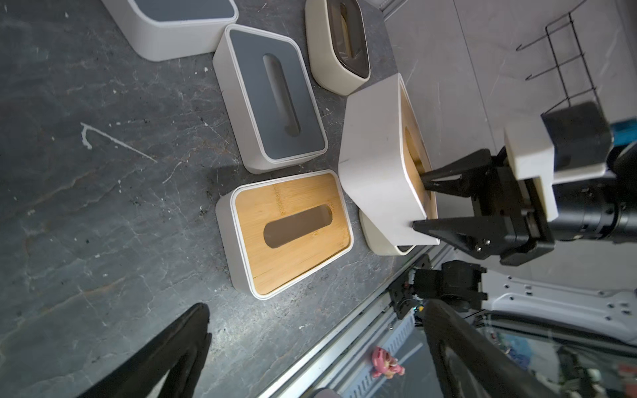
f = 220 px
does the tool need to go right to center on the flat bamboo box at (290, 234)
No
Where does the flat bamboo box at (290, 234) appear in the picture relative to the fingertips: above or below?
Above
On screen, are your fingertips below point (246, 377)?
No
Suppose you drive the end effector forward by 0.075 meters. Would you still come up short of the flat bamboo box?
Yes
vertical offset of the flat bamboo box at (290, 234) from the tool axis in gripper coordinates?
0.085 meters down
